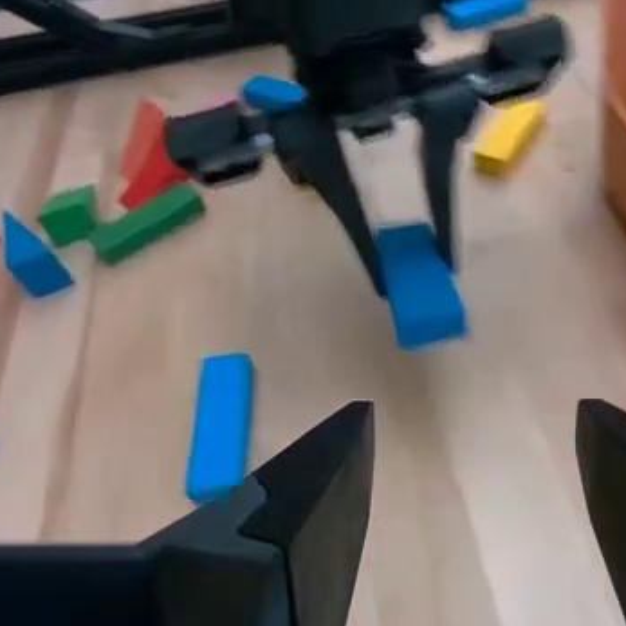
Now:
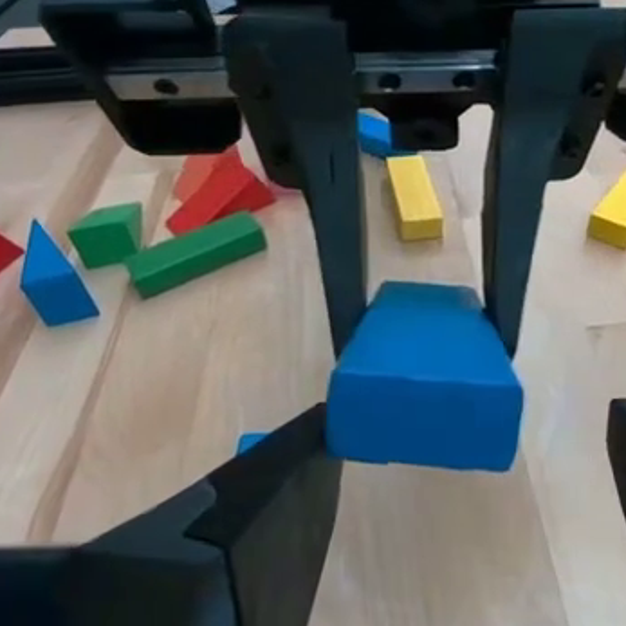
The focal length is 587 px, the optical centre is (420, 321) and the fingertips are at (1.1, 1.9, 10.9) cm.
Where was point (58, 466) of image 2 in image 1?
[66, 399]
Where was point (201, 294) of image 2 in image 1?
[158, 256]
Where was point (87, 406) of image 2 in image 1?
[81, 354]
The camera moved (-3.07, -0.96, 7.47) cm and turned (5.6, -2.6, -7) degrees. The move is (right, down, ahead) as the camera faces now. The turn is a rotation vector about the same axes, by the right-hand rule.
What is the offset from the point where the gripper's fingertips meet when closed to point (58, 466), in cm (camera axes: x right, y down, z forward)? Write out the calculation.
Same point in image 1: (66, 399)
Lens distortion: small
Without the rotation = (66, 399) rotated by (-5.6, 2.6, 7) degrees = (87, 413)
Shift in y = 413 - 466 = -53 px
Pixels from centre = 413 - 321 = 92 px
Depth = (focal length * move down - pixels from centre * move ahead) / shift = (587 * (-0.96) - 92 * 7.47) / (-53) = (-563.52 - 687.24) / (-53) = -1250.76 / (-53) = 23.6 cm
Right of the camera ~ -14.7 cm
Down from the camera ~ 5.9 cm
From the fingertips = (right, down, depth) - fingertips = (-14.7, 5.9, 23.6) - (1.1, 1.9, 10.9) = (-15.8, 4.0, 12.7) cm
Between the fingers? no
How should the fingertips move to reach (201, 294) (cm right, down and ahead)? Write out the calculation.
Same point in image 1: (158, 256)
Lens distortion: small
Without the rotation = (158, 256) rotated by (-5.6, 2.6, 7) degrees = (197, 285)
Shift in y = 285 - 294 = -9 px, too small to triangulate
Depth ~ 31.5 cm
Right of the camera = (x - centre x) * depth / focal length = (201 - 420) * 31.5 / 587 = -11.8 cm
Down from the camera = (y - centre y) * depth / focal length = (294 - 321) * 31.5 / 587 = -1.4 cm
From the fingertips = (right, down, depth) - fingertips = (-11.8, -1.4, 31.5) - (1.1, 1.9, 10.9) = (-12.9, -3.3, 20.6) cm
Between the fingers? no
